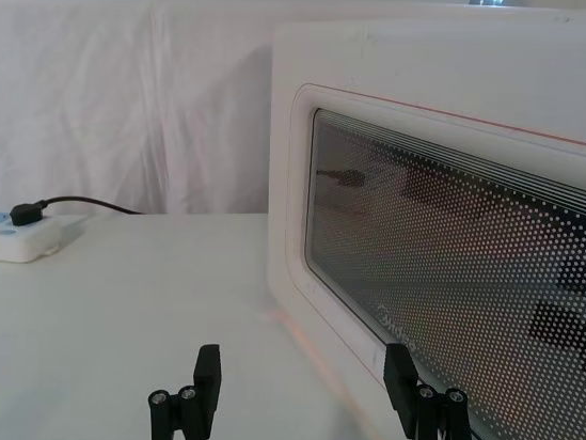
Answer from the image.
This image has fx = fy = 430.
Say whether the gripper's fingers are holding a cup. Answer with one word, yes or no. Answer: No
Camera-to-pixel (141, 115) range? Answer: From where the picture was taken, pixel (141, 115) is about 62cm away.
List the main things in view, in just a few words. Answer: Microwave, white tabletop, pale curtain, power strip, black plug and cord, black gripper fingers
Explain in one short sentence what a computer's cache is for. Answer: A cache keeps frequently used data close at hand so the computer can get it faster.
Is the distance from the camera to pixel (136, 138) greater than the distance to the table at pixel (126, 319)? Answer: yes
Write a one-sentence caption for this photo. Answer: A white microwave with a dotted mesh window stands on a white surface in front of a pale curtain.
